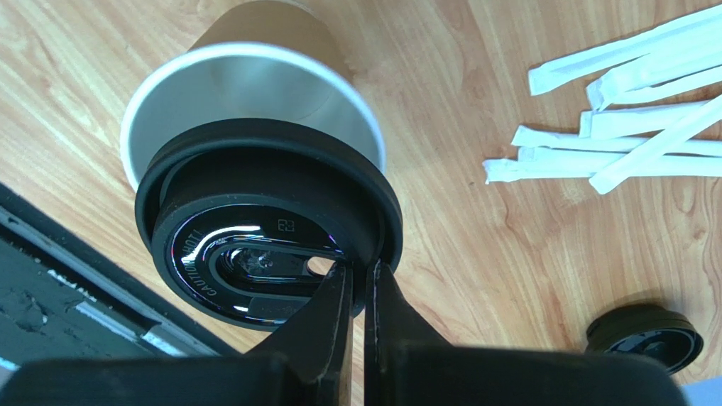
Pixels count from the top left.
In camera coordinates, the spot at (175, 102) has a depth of 5.7 inches.
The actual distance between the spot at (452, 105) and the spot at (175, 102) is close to 6.0 inches.
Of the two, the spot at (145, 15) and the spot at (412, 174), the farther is the spot at (412, 174).
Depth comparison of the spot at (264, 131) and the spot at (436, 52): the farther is the spot at (436, 52).
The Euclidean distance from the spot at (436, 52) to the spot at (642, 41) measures 4.1 inches.
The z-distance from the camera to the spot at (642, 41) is 9.1 inches.
